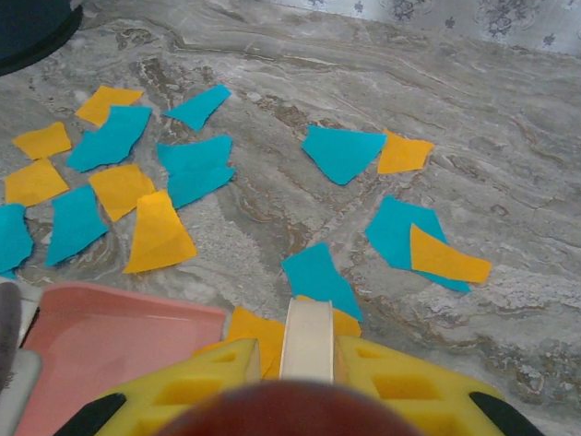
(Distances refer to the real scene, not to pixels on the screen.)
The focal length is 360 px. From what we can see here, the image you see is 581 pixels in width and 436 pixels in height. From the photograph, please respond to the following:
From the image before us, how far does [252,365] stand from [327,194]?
247 millimetres

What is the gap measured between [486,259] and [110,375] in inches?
11.37

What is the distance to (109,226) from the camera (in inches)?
11.90

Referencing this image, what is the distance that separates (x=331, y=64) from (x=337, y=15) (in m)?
0.112

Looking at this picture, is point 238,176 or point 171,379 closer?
point 171,379

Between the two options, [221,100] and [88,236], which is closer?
[88,236]

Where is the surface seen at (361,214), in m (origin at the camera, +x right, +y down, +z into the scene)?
(0.060, -0.003, 0.308)

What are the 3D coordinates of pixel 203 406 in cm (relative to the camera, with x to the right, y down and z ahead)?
(-1.5, 3.2, 6.1)

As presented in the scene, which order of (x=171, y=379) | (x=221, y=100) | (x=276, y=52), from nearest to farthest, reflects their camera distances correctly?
1. (x=171, y=379)
2. (x=221, y=100)
3. (x=276, y=52)

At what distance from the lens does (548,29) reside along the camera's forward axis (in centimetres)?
41.8

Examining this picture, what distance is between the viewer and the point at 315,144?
0.351 metres

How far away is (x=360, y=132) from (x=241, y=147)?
120mm

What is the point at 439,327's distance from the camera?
25.6 centimetres

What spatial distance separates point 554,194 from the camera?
318 millimetres

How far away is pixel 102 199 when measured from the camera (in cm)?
31.5

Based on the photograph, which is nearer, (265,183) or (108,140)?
(265,183)

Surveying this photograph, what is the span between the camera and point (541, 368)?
24.0cm

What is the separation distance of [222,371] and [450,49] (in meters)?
0.485

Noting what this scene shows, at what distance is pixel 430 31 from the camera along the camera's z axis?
45.9cm

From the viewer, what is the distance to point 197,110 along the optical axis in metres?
0.379

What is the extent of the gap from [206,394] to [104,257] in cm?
25.1

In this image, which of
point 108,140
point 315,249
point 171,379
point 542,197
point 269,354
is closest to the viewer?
point 171,379

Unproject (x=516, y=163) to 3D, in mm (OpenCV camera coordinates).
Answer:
(216, -52, 339)
